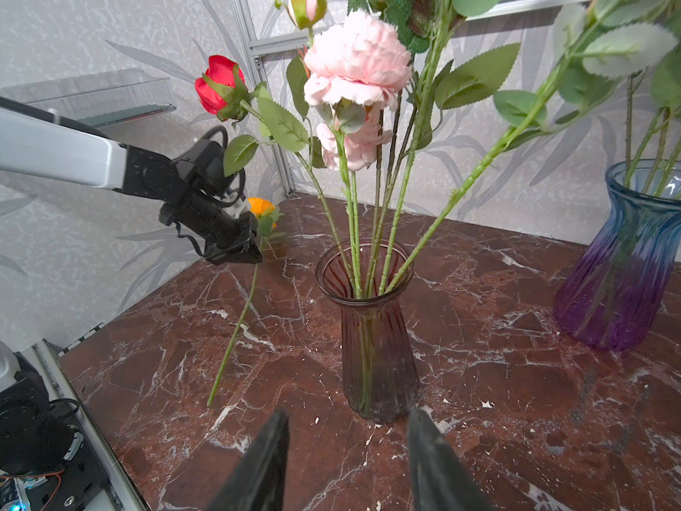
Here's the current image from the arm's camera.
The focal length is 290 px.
### From where this photo was taken, how far away is the blue-purple vase at (636, 274)? Round it.
About 0.33m.

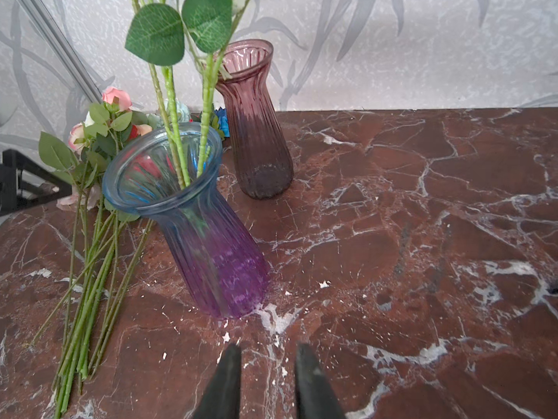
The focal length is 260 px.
### From where this photo was taken, how far away is the vase at (200, 237)? Round it.
About 0.24m.

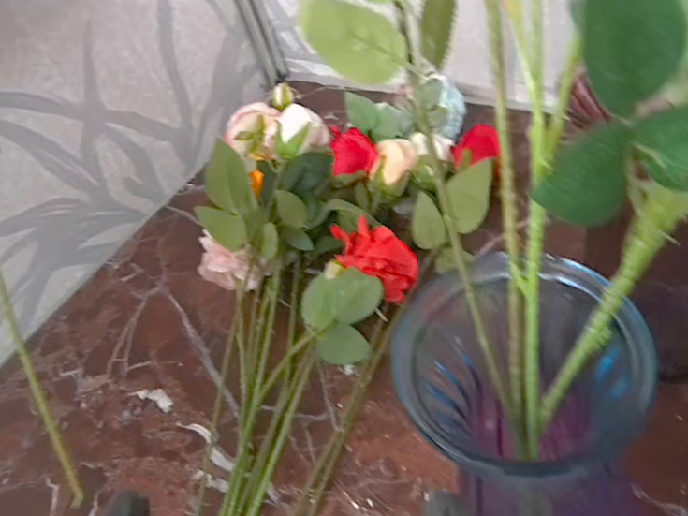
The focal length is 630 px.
### From where this photo was taken, how far away is the spot at (154, 493)? Round it.
About 0.55m.

